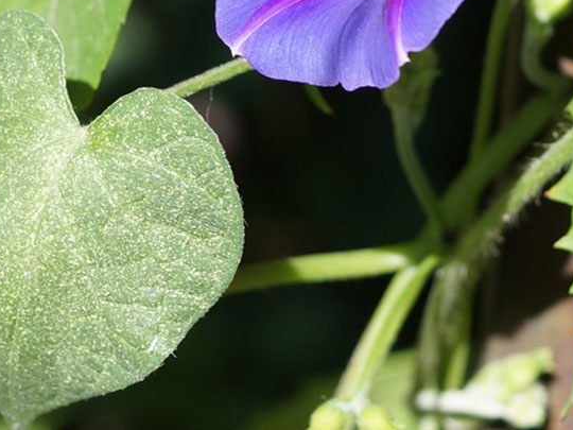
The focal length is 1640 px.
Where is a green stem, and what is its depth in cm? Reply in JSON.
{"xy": [327, 268], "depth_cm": 28.0}
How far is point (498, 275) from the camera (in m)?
0.299
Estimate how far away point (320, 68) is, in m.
0.232
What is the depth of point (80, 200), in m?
0.237
